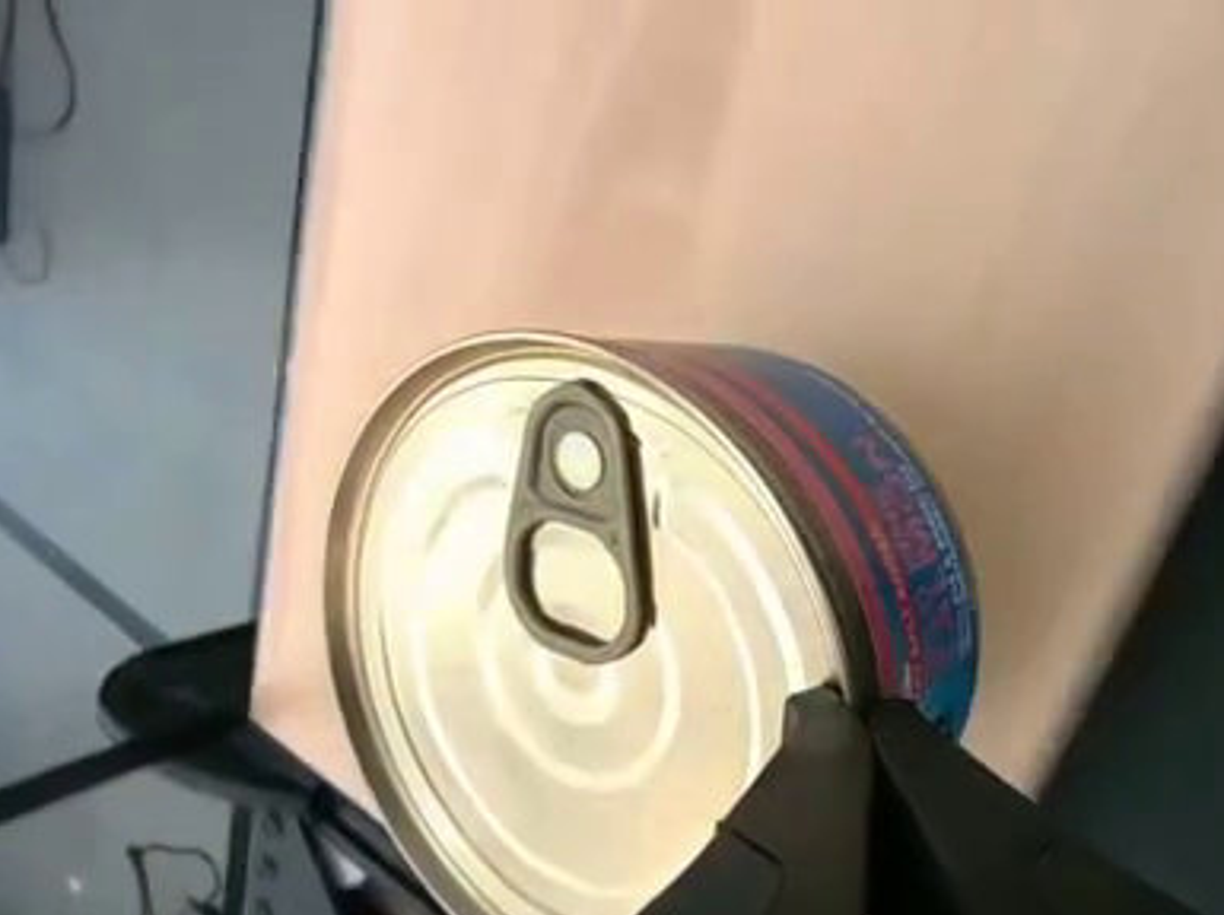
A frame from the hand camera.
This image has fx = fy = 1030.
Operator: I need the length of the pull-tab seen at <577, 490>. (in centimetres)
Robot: It comes to about 3.2cm.
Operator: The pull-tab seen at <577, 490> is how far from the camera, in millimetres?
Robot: 120mm.
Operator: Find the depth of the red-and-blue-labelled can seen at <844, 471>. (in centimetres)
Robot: About 12.0cm from the camera.
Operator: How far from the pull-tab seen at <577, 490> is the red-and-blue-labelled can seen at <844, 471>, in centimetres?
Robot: Somewhere around 3.1cm.
